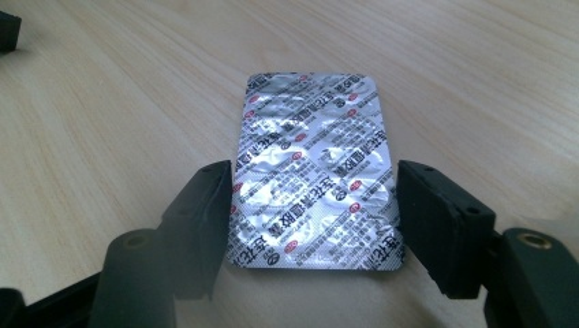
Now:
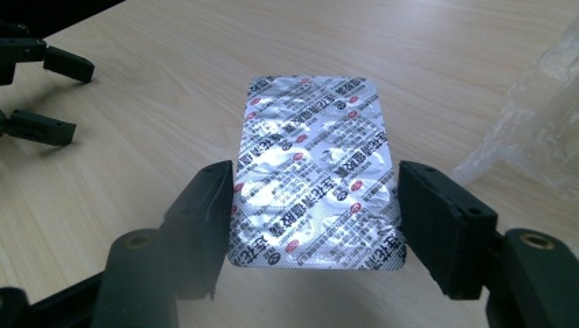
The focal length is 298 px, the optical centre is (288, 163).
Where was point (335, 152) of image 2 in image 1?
moved
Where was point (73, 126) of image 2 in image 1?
[16, 22]
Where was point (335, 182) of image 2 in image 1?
moved
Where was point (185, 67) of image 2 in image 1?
out of view
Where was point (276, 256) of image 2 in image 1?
moved
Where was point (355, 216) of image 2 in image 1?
moved
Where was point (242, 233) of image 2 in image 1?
moved
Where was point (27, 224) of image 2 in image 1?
out of view
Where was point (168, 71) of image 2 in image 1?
out of view
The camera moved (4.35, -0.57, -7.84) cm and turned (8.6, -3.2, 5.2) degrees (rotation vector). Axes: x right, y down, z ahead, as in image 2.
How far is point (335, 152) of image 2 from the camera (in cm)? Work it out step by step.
Match in image 1: it moved, so can't triangulate
Estimated depth: about 9.6 cm
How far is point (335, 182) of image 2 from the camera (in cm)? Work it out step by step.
Match in image 1: it moved, so can't triangulate
Estimated depth: about 9.0 cm
